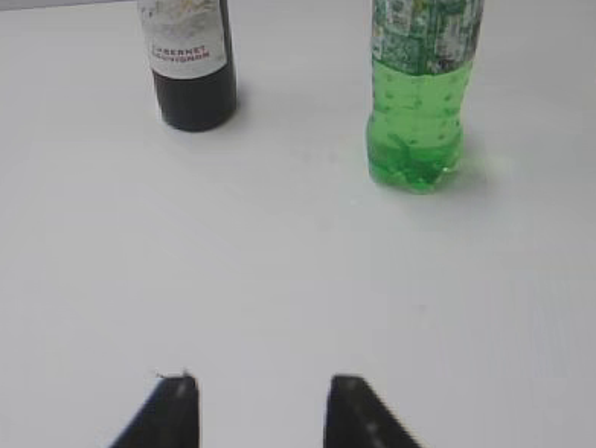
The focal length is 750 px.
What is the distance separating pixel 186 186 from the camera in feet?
1.671

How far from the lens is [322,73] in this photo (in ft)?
1.968

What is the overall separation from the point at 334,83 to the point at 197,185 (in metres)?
0.152

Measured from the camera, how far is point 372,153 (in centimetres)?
49.8

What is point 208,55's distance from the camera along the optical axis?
505 millimetres

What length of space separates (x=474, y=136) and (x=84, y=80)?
0.307 meters

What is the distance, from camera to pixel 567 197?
1.640ft

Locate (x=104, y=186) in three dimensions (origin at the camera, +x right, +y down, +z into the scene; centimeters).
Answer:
(-13.4, -2.6, 51.0)

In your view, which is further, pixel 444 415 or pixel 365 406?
pixel 444 415

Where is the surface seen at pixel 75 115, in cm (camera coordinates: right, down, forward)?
(-17.1, -8.4, 56.6)

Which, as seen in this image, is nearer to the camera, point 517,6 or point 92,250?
point 92,250

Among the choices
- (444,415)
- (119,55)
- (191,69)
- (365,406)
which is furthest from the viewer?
(119,55)

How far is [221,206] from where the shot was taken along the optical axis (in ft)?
1.628

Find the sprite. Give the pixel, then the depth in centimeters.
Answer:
(424, 35), 40.8 centimeters

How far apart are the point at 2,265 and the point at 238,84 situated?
23.5 centimetres

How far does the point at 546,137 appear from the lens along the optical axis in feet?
1.778

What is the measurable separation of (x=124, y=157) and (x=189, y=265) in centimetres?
11.8

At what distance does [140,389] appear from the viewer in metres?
0.398
